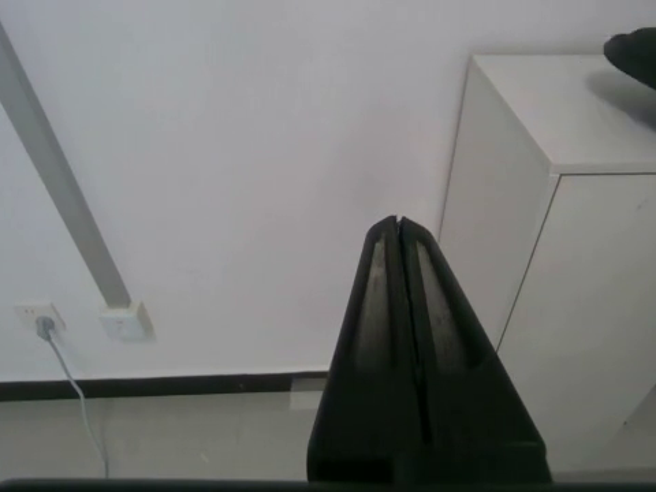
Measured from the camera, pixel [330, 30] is 22.5 inches away.
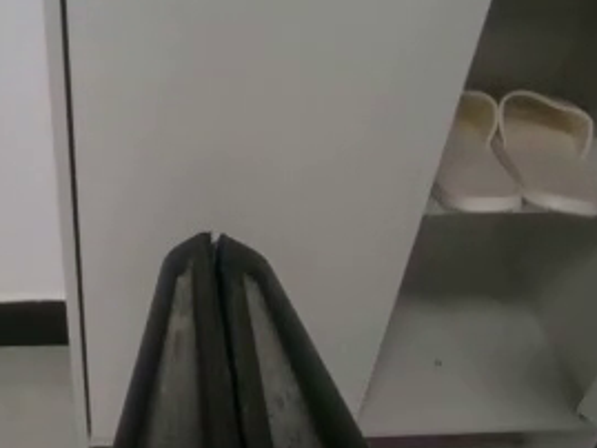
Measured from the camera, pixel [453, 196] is 25.3 inches away.
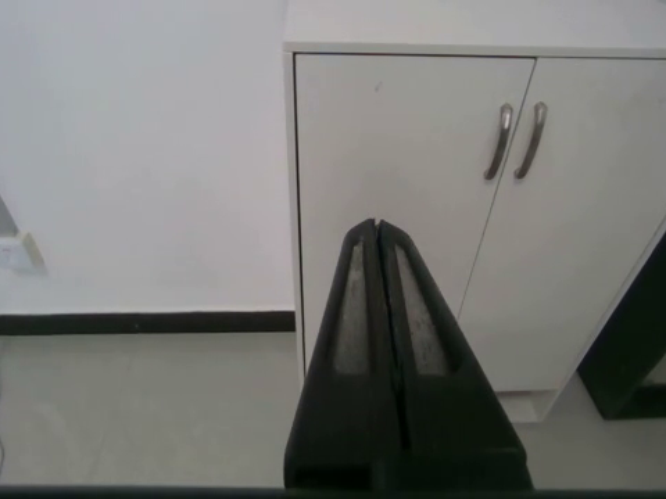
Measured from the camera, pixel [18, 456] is 36.8 inches away.
